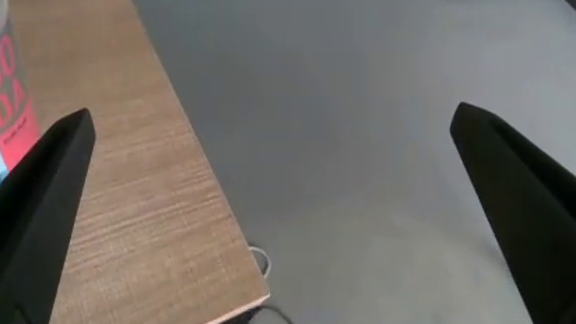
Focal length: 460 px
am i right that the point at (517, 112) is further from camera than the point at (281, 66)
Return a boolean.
true
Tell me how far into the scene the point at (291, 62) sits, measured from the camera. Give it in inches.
about 52.6in
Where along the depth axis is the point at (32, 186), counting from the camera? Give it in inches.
about 3.3in
